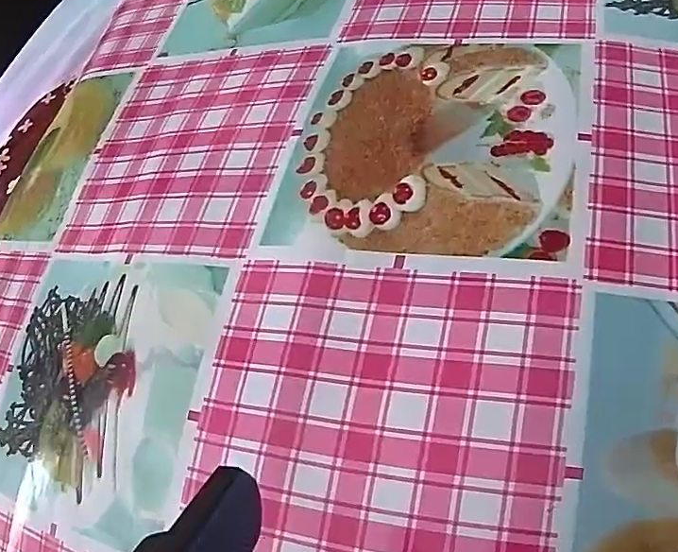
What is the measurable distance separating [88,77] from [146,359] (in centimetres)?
21.9

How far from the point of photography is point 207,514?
98mm

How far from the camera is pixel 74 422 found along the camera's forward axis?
8.65 inches

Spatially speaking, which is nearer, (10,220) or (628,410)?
(628,410)

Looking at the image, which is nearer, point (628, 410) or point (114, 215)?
point (628, 410)

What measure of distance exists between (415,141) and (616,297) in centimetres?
10.1

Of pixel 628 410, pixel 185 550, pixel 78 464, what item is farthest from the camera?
pixel 78 464

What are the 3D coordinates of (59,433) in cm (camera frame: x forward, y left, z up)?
(22.0, 12.2, -6.2)

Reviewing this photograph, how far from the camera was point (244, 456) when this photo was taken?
186 mm

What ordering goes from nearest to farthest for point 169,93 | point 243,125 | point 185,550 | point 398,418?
point 185,550 < point 398,418 < point 243,125 < point 169,93

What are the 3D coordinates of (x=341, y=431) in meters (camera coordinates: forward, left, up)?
(0.178, 0.000, -0.048)

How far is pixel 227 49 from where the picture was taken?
0.305 meters

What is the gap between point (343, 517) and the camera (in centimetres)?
16.5

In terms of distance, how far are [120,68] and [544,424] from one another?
12.46 inches

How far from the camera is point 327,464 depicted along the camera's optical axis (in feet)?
0.574

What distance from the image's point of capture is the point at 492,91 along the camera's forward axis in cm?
22.7

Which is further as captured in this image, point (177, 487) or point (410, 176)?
point (410, 176)

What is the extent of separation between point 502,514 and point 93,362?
0.174 meters

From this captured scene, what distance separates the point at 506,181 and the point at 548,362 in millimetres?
71

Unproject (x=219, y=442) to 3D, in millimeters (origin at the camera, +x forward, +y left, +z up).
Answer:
(192, 43, -56)

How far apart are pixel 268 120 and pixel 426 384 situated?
0.146m

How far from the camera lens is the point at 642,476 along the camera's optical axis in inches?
5.51

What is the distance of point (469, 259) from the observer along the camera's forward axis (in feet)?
0.629
